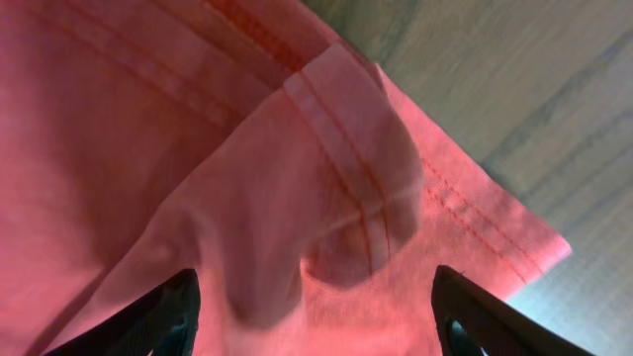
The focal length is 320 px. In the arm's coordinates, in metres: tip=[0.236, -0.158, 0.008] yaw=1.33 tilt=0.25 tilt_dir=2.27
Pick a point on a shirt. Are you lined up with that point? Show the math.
Shirt: at (345, 169)
Where the gripper would land: (308, 277)
Gap right in the image ≈ 0.011 m
Gap up in the image ≈ 0.037 m
Image right, in the arm's axes = (cos(yaw), sin(yaw)) = (cos(1.33), sin(1.33)) = (0.238, 0.971)
Image up, in the arm's axes = (-sin(yaw), cos(yaw)) = (-0.971, 0.238)
Move = gap right × image right + gap up × image up = 0.011 × (0.238, 0.971) + 0.037 × (-0.971, 0.238) = (-0.033, 0.019) m
New position = tip + move = (0.236, -0.158) + (-0.033, 0.019) = (0.203, -0.139) m
Distance to move = √((-0.033)² + 0.019²) = 0.038 m
Lined up (within 0.02 m)? 0.038 ≥ 0.02, so no
